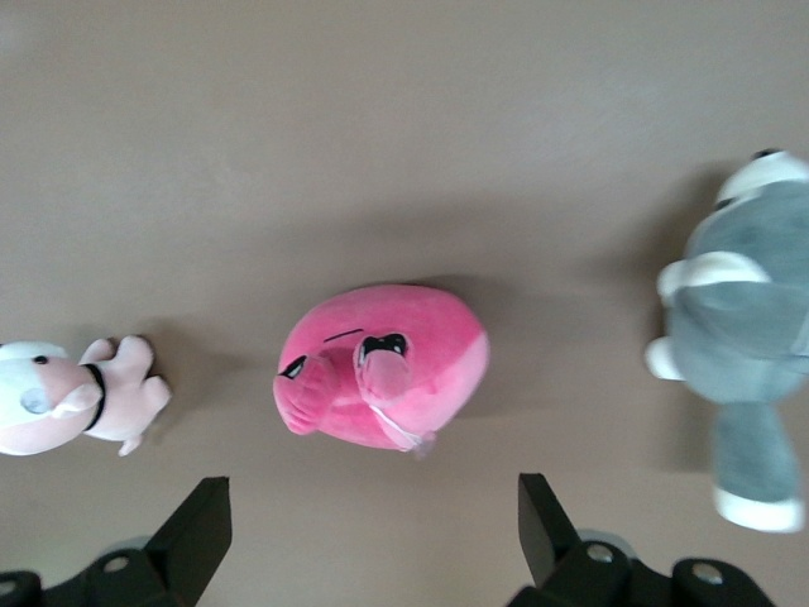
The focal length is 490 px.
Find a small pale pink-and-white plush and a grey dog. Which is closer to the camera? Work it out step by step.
Small pale pink-and-white plush: pixel (70, 397), depth ≈ 45.1 cm
Grey dog: pixel (746, 355), depth ≈ 34.1 cm
Depths: 34.1 < 45.1
Closer: grey dog
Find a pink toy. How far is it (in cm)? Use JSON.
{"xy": [379, 366], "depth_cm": 32.1}
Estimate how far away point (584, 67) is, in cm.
40.7
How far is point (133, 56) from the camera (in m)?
0.496
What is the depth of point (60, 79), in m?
0.522
